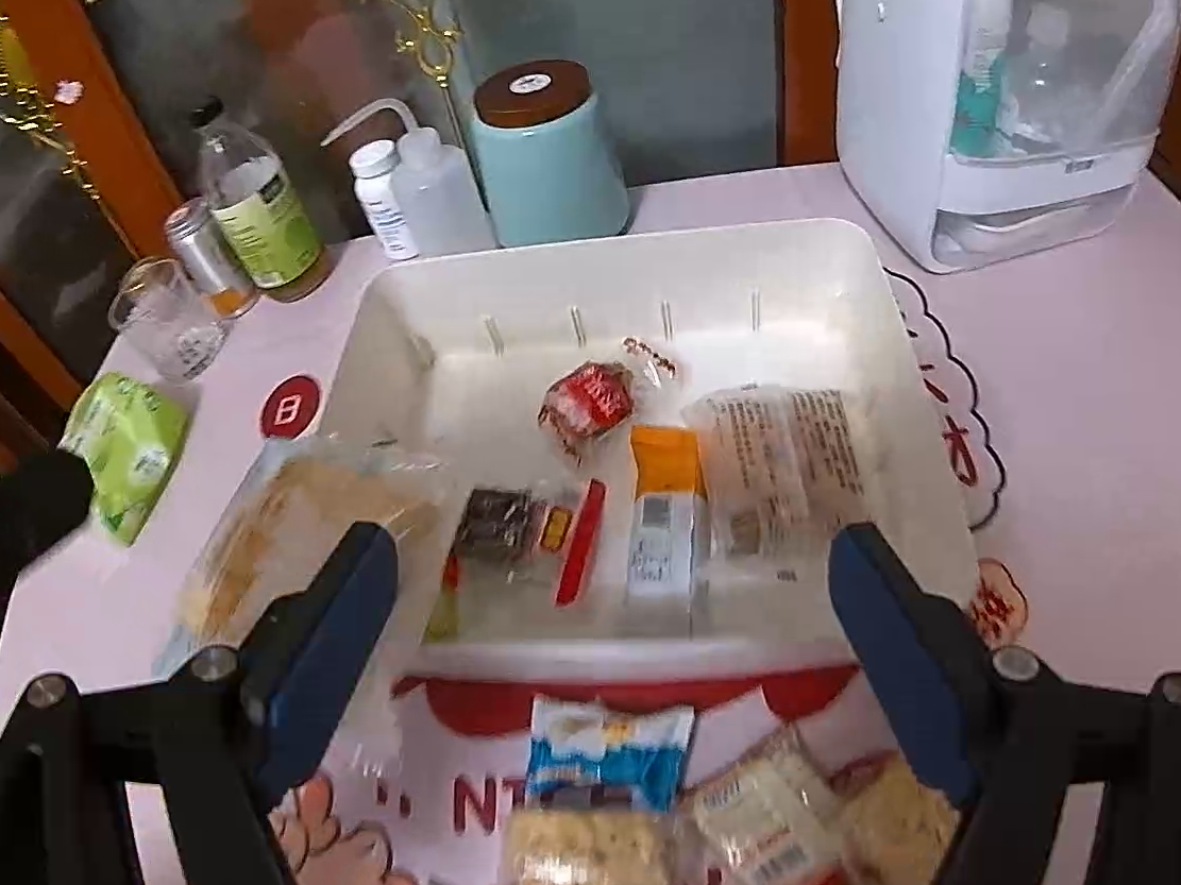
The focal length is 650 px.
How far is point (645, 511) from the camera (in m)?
0.342
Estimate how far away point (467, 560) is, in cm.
34.8
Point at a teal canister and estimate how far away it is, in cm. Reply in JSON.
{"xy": [542, 137], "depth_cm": 43.1}
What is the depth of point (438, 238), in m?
0.483
